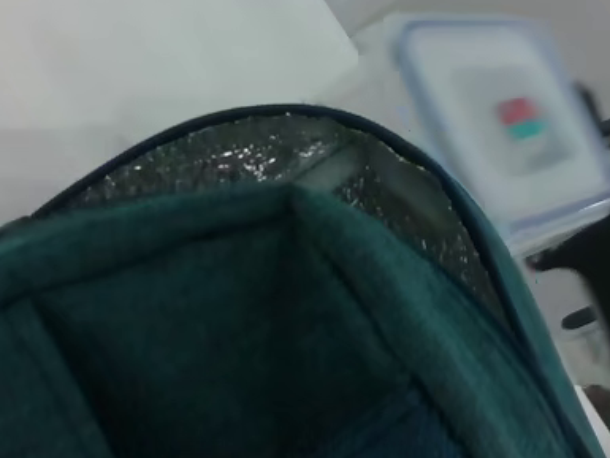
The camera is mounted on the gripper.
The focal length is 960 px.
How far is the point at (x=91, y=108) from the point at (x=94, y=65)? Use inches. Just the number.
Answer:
1.4
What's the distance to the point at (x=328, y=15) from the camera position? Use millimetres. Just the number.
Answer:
835
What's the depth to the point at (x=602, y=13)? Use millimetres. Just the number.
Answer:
1532
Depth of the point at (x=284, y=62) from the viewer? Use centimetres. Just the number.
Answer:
70.7
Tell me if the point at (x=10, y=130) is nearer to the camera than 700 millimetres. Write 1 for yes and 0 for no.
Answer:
1
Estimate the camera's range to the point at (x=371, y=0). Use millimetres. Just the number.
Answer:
1535
